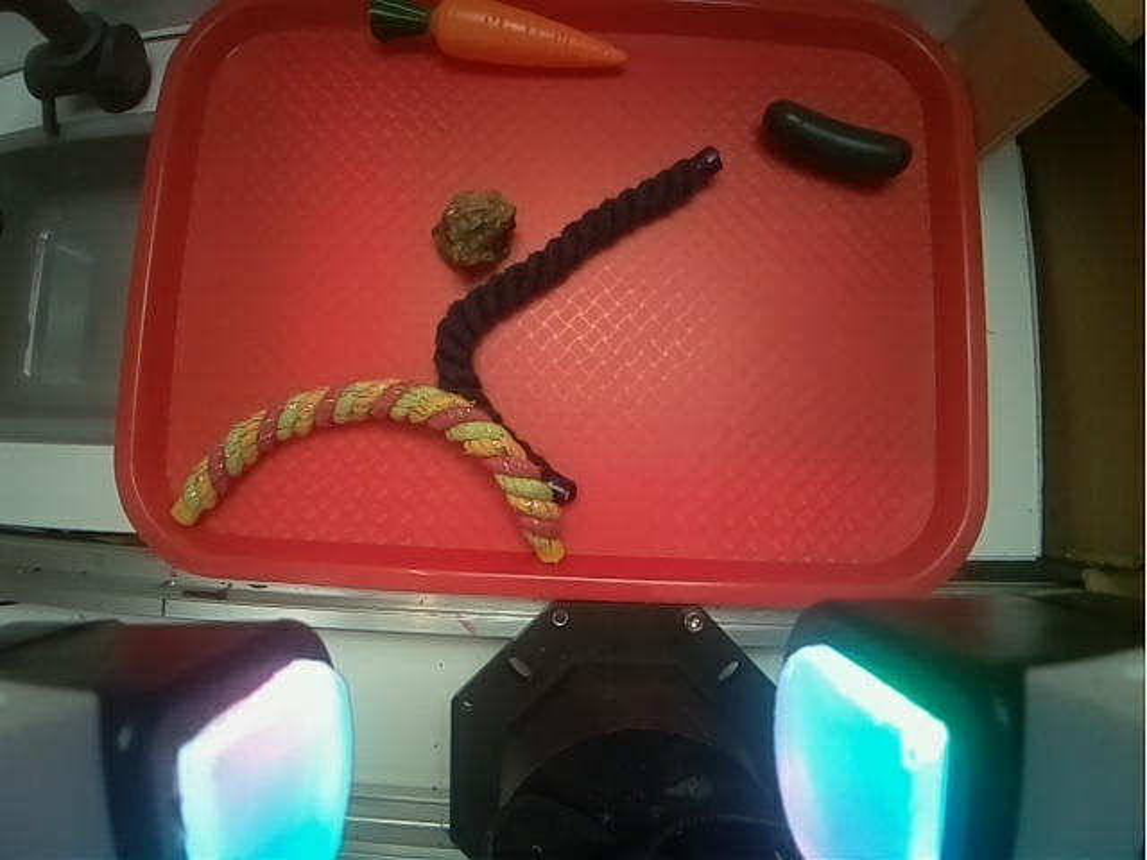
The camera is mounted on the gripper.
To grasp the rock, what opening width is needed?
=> 1.5 inches.
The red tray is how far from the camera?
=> 11.4 inches.
